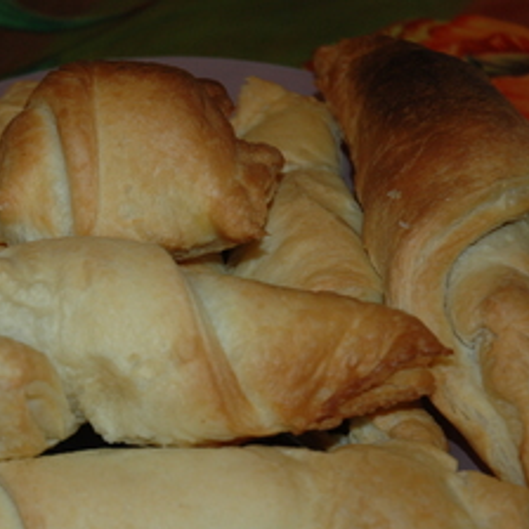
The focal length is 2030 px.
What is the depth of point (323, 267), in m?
0.541
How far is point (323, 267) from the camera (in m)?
0.541
